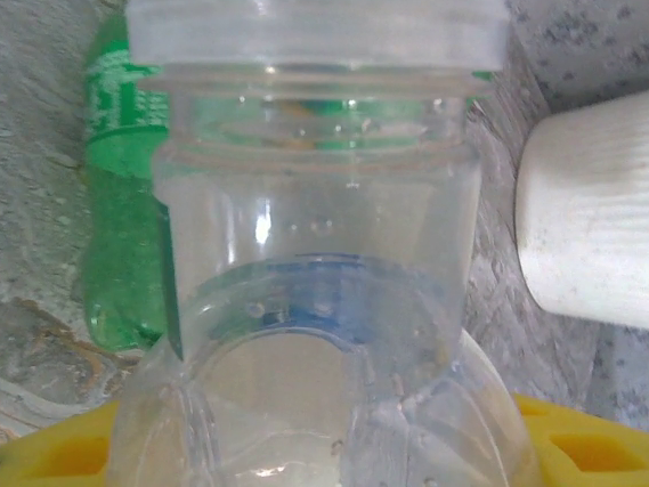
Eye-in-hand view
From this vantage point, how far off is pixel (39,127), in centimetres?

around 16.3 cm

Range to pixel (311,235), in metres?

around 0.075 m

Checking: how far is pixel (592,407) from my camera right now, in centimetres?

around 61.1 cm

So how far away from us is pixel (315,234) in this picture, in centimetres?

around 7.5 cm

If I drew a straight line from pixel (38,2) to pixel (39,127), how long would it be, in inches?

around 1.8 in

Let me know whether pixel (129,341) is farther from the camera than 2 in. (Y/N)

Y

